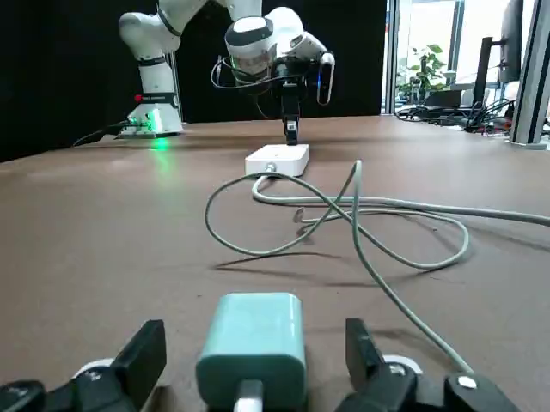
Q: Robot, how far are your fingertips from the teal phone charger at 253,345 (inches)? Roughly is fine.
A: About 1 inch from the teal phone charger at 253,345.
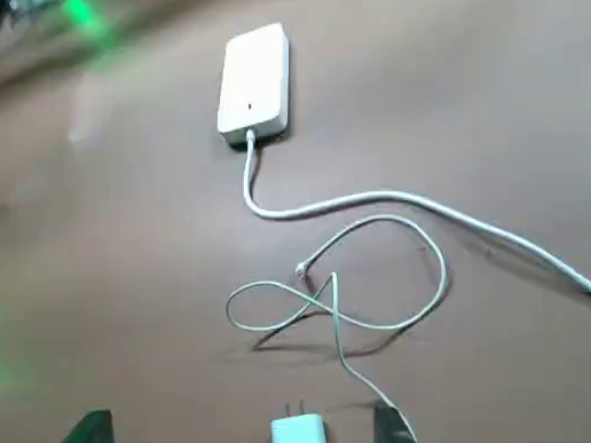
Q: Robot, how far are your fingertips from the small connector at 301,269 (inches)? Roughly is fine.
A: About 12 inches from the small connector at 301,269.
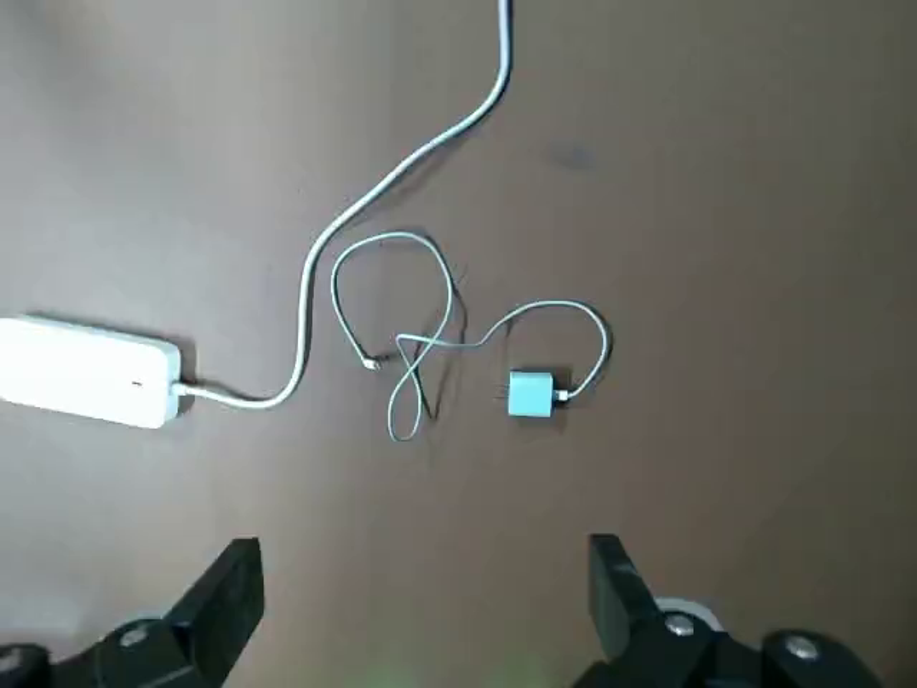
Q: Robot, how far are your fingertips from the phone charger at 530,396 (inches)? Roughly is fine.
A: About 16 inches from the phone charger at 530,396.
